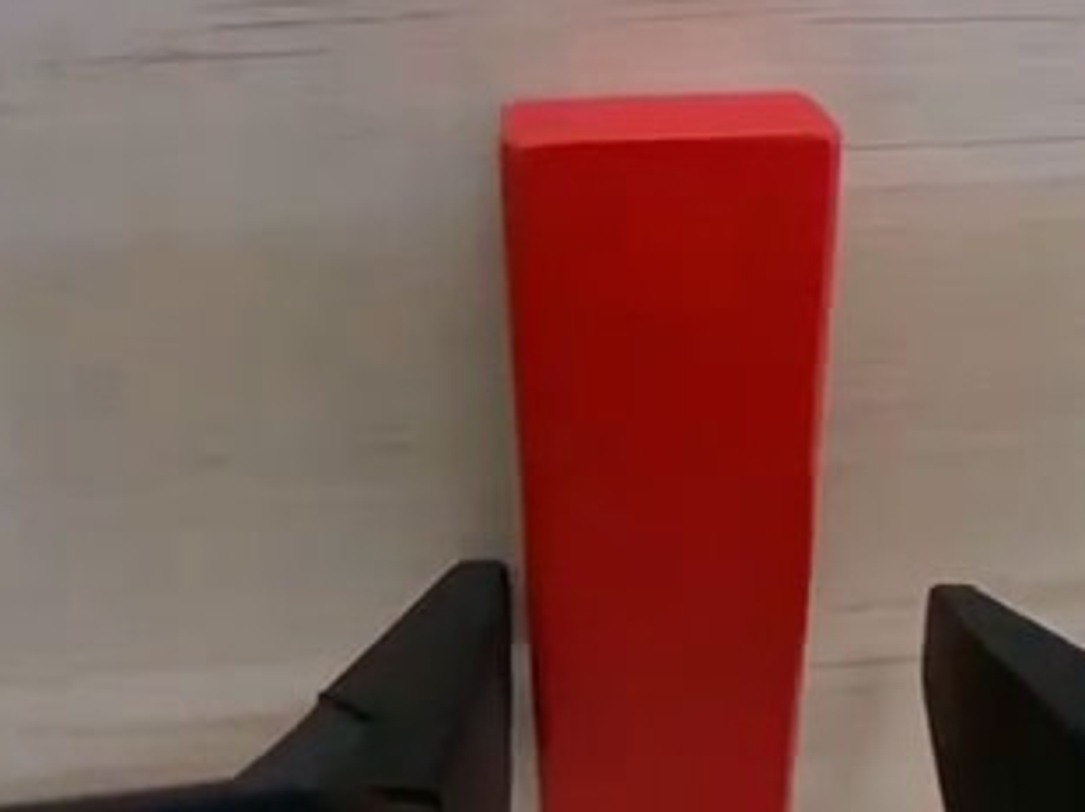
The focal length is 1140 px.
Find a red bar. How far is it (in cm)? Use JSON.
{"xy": [670, 190], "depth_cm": 8.4}
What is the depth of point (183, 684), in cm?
11.3
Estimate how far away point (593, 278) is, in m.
0.086
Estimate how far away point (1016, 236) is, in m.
0.100
